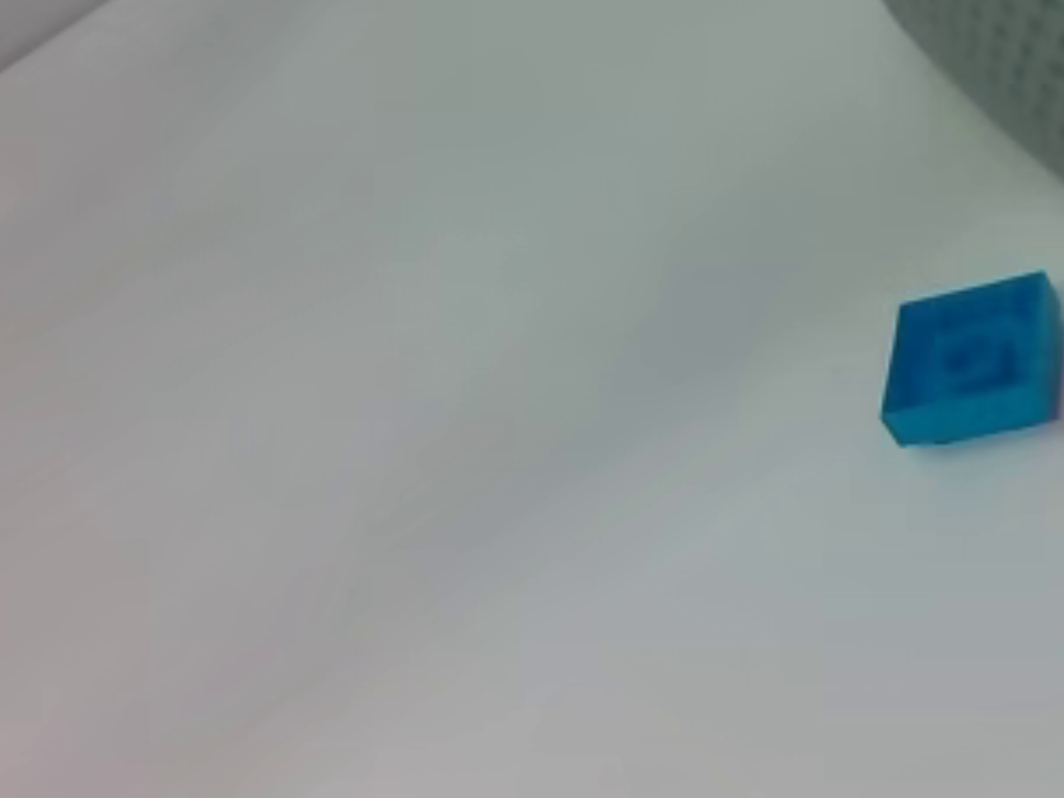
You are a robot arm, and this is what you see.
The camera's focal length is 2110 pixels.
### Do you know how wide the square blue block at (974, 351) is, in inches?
approx. 1.4 in

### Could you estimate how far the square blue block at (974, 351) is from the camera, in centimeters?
approx. 40.8 cm

